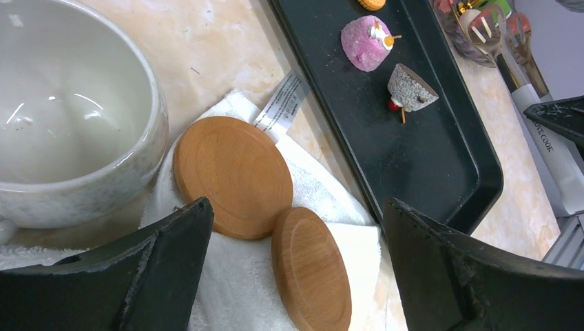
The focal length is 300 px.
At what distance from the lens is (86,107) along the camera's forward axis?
0.176m

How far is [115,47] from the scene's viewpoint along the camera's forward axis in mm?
129

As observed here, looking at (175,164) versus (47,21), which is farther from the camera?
(175,164)

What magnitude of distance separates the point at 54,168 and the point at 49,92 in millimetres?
43

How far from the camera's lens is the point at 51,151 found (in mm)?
167

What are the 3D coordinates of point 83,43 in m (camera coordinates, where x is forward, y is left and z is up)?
(0.134, 0.097, 0.055)

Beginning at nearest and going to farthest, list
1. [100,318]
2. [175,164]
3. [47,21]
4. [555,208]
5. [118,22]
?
[100,318]
[47,21]
[175,164]
[118,22]
[555,208]

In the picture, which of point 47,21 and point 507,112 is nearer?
point 47,21

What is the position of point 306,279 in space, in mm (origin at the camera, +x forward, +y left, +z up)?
(185, -6, -71)

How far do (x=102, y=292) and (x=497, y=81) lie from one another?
1.983 ft

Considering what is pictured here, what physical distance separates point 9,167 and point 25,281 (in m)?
0.157

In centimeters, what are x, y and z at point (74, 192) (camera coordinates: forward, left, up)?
(10.6, 8.0, -0.9)

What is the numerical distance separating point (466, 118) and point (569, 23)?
28.3cm

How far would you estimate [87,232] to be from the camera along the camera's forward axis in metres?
0.171

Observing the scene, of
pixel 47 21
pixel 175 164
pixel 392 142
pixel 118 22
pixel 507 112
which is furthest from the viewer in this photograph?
pixel 507 112

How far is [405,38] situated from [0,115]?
0.397 metres

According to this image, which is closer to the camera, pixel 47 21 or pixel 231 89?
pixel 47 21

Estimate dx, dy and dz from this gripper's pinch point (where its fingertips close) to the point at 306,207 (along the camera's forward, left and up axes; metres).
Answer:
(0.088, -0.008, -0.014)

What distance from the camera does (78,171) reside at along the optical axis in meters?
0.174

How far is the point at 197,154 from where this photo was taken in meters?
0.184

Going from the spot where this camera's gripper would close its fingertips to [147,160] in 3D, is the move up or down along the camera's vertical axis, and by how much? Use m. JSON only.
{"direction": "up", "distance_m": 0.022}

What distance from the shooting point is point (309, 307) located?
17.4 centimetres

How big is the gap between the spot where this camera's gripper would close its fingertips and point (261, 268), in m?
0.051

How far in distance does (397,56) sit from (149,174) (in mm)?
325

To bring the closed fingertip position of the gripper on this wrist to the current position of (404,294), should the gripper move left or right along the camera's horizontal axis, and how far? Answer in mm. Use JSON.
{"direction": "right", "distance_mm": 44}

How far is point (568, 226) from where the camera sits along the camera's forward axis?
534 mm

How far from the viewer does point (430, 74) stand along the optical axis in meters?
0.396
